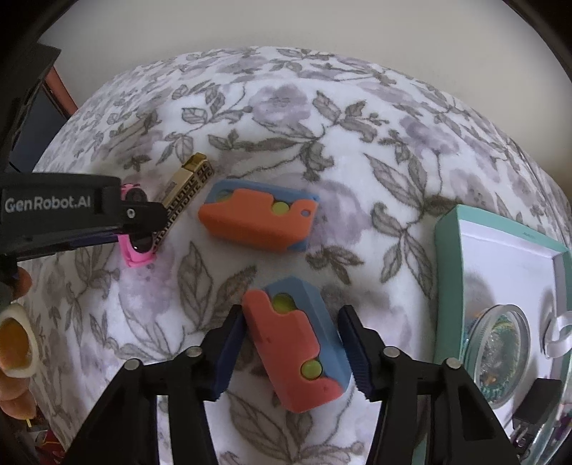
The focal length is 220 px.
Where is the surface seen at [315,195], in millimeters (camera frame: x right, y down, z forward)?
(17, -38, 147)

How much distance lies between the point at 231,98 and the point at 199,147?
8.2 centimetres

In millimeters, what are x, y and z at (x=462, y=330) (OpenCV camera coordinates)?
(90, 41, 84)

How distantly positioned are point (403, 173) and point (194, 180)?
0.161m

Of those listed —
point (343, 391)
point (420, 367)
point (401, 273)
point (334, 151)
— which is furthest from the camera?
point (334, 151)

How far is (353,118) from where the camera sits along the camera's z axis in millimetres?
172

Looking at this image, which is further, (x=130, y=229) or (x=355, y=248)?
(x=355, y=248)

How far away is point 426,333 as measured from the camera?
11.4cm

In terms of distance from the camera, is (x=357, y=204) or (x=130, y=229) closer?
(x=130, y=229)

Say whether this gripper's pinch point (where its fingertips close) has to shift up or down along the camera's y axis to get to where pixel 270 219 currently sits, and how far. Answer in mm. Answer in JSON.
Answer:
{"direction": "up", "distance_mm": 55}

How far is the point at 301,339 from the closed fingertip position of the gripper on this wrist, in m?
0.036

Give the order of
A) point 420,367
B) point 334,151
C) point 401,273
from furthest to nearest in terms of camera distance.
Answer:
point 334,151 → point 401,273 → point 420,367

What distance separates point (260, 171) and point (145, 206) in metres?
0.087

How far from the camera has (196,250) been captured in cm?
13.9

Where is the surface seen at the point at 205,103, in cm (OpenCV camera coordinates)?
(-9.6, -16.9, 19.6)

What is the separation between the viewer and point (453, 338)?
0.296 ft

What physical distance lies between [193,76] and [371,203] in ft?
1.052

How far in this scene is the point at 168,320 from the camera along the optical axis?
0.124m

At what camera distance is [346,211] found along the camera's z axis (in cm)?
14.2

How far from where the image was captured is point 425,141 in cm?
16.3

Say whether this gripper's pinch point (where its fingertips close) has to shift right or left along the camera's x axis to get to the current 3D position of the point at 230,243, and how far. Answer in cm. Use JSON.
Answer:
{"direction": "left", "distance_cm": 4.0}

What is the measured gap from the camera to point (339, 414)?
10.2 cm

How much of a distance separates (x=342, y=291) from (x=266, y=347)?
55 millimetres

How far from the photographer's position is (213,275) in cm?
13.3

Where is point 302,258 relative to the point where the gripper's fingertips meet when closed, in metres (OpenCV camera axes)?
(0.006, -0.032, 0.004)
